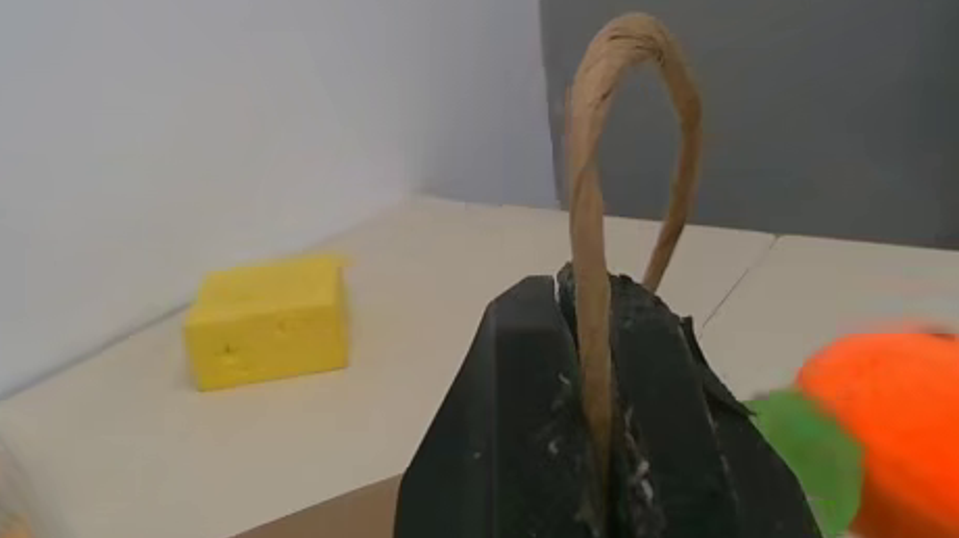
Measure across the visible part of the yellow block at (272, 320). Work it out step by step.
True span ≈ 10.1 cm
Edge pixels: (186, 335), (345, 308)
Apparent span = √((345 − 186)² + (335 − 308)²) = 161 px
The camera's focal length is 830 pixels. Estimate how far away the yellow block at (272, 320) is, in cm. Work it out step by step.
Depth = focal length × true span / apparent span = 830 × 10.1 / 161 = 52.1 cm
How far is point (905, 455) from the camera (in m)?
0.186
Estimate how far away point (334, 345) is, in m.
0.540
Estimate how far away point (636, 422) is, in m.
0.064
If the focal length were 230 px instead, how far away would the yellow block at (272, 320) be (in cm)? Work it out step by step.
Depth = focal length × true span / apparent span = 230 × 10.1 / 161 = 14.4 cm
